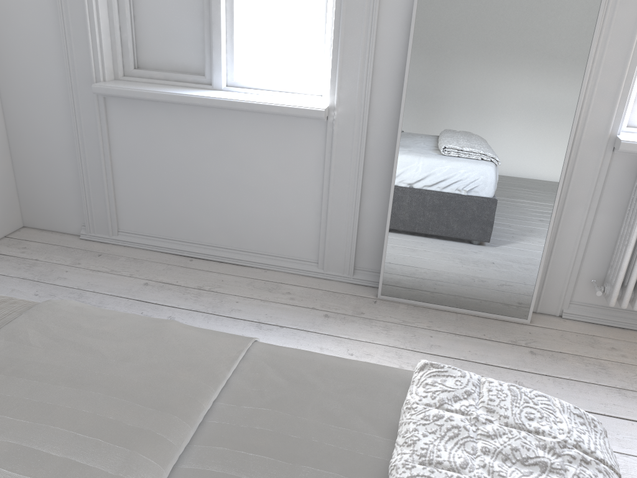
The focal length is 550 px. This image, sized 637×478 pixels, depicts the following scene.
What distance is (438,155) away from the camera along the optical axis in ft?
7.40

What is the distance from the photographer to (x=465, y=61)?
2116 mm

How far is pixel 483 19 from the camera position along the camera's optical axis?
2.06 metres

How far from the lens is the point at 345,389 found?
112 cm

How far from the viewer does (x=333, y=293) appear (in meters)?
2.54

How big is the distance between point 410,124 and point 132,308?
54.7 inches

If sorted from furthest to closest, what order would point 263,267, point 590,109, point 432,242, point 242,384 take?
1. point 263,267
2. point 432,242
3. point 590,109
4. point 242,384

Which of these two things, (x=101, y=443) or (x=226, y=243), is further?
(x=226, y=243)

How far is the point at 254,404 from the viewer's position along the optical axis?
1063 mm

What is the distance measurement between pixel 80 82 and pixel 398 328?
1833 millimetres

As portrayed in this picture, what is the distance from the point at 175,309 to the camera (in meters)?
2.34

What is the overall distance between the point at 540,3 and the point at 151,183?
187 cm

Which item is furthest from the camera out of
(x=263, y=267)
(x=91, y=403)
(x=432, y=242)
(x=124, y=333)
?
(x=263, y=267)

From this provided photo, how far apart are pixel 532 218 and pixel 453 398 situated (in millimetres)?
1420

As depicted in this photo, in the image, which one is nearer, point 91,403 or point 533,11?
point 91,403

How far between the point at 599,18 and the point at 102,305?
2.22m

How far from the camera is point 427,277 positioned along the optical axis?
244 centimetres

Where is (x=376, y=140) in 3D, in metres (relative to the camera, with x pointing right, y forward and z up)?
(0.25, 2.37, 0.42)

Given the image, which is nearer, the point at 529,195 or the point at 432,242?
the point at 529,195

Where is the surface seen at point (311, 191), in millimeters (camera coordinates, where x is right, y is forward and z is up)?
(-33, 2536, 210)

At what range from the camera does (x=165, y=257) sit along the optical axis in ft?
9.10

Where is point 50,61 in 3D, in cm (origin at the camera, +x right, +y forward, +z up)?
(-126, 258, 82)

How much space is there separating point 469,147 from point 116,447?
177 cm
